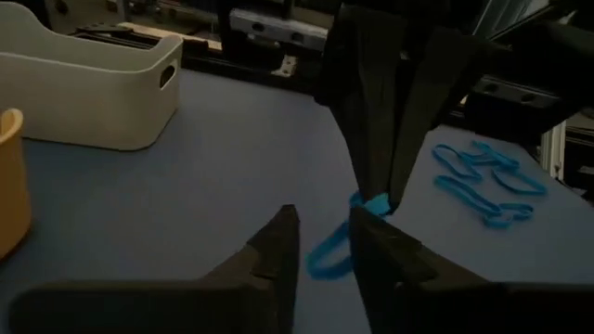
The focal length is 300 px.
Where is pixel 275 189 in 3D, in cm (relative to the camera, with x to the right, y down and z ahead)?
(-2.3, 1.9, 28.4)

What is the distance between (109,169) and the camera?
26.3cm

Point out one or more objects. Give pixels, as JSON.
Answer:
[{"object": "blue rubber band", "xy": [324, 252]}]

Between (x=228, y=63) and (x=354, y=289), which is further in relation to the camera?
(x=228, y=63)

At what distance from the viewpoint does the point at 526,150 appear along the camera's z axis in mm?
475

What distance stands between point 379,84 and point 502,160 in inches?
14.85

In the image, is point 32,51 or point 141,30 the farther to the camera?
point 141,30

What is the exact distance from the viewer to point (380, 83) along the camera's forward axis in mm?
125

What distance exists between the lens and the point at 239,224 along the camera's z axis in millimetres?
241

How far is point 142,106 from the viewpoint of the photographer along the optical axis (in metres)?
0.264

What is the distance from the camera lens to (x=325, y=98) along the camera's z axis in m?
0.161

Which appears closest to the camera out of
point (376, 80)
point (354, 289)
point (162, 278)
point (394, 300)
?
point (394, 300)

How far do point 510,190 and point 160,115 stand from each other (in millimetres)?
413

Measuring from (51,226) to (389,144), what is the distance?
0.231 metres

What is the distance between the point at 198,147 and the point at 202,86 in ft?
0.534

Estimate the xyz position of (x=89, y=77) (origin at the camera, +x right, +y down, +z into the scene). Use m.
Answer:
(-0.164, -0.072, 0.233)

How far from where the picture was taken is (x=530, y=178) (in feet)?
1.278

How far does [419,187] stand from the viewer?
335 mm
